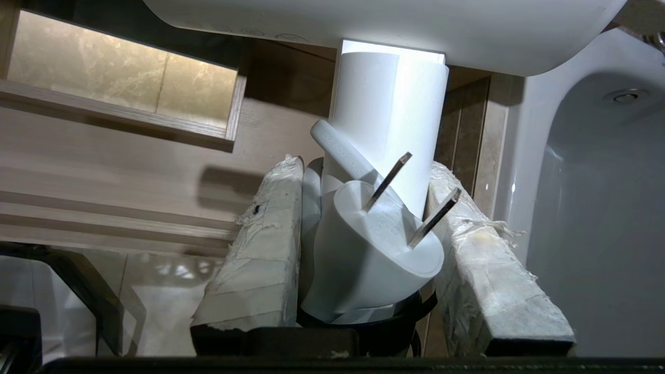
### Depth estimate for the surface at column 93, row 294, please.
27.0 in.

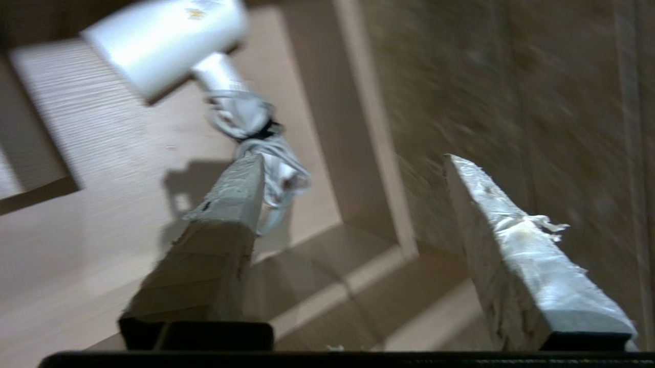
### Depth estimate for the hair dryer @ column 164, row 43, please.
10.4 in.

